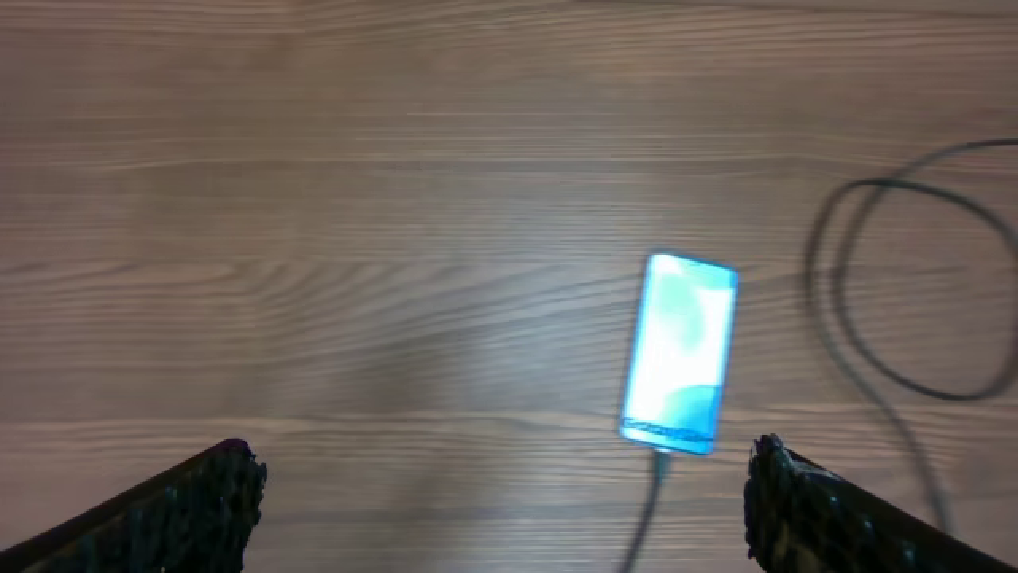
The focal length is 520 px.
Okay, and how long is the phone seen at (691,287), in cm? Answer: 15.9cm
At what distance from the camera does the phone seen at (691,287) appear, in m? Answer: 0.434m
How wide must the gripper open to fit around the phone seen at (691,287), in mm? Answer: 78mm
